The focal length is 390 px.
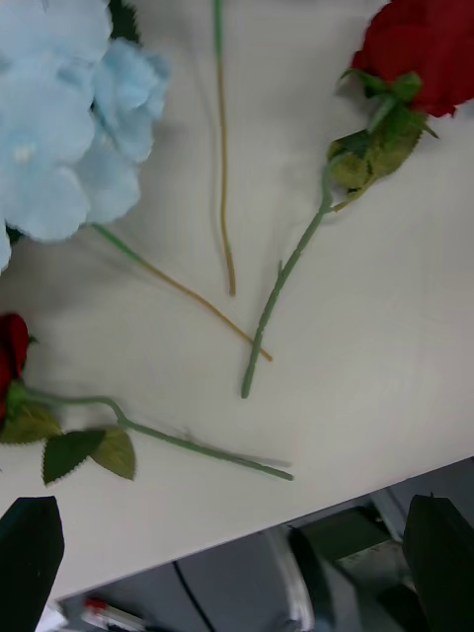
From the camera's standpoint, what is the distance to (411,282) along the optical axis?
34.5cm

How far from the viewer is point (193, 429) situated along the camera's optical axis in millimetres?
321

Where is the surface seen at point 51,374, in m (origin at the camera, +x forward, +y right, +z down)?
(0.275, -0.130, 0.042)

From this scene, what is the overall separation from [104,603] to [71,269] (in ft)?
4.846

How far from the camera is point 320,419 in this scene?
35.9 cm

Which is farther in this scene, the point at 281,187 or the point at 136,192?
the point at 281,187

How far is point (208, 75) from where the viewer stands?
0.250m

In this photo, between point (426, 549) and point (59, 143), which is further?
point (59, 143)

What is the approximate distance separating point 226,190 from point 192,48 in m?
0.089

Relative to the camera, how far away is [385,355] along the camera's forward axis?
0.361 meters

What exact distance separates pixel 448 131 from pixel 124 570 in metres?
0.468

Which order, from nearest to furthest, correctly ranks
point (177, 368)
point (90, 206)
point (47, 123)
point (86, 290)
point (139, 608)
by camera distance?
point (47, 123)
point (90, 206)
point (86, 290)
point (177, 368)
point (139, 608)

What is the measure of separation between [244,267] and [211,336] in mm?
59

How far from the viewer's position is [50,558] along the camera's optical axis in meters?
0.096

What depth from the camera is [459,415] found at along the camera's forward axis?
1.364ft

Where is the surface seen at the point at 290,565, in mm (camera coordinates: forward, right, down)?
(566, 83, 368)

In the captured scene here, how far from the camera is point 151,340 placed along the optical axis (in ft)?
0.950

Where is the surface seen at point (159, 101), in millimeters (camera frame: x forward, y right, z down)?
(194, -38, -108)

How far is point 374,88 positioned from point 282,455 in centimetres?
30.7

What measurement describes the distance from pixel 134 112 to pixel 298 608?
2.087 ft

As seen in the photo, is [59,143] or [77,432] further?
[77,432]

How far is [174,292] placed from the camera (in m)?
0.284

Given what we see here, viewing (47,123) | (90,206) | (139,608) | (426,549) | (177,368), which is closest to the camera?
(426,549)
